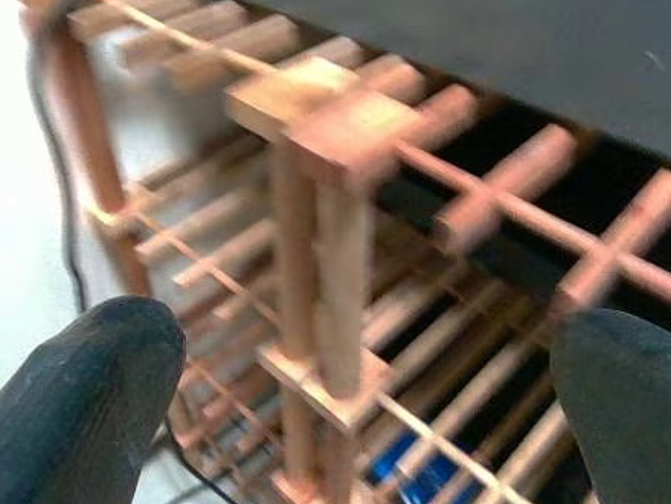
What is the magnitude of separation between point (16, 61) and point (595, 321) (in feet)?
1.40

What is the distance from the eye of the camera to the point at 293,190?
285mm

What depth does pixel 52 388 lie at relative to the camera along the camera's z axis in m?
0.07

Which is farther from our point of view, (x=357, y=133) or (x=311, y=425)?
(x=311, y=425)

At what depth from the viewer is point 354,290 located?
1.016ft

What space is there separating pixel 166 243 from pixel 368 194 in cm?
27.8

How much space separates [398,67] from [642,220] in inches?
5.12

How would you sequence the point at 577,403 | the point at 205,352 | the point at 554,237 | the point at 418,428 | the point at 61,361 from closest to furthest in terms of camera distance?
the point at 61,361 < the point at 577,403 < the point at 554,237 < the point at 418,428 < the point at 205,352

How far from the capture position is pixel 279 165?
284 mm

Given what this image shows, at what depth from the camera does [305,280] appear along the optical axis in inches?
12.84

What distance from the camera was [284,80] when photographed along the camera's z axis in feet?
0.93

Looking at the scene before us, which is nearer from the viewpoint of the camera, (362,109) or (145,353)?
(145,353)

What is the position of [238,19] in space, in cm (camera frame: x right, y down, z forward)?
(-5.7, -13.7, 36.5)

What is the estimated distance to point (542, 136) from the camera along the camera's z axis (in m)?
0.27

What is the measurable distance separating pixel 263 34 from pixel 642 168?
204 millimetres

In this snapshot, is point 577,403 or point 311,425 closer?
point 577,403

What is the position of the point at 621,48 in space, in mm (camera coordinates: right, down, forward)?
(105, -74, 228)

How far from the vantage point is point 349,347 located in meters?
0.35

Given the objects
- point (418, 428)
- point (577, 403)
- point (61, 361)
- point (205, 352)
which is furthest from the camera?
point (205, 352)

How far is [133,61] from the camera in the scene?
0.34 meters

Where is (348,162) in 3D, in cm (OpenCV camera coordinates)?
(0.6, -3.5, 24.4)

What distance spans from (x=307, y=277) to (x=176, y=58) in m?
0.13

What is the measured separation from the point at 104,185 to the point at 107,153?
3.3 cm
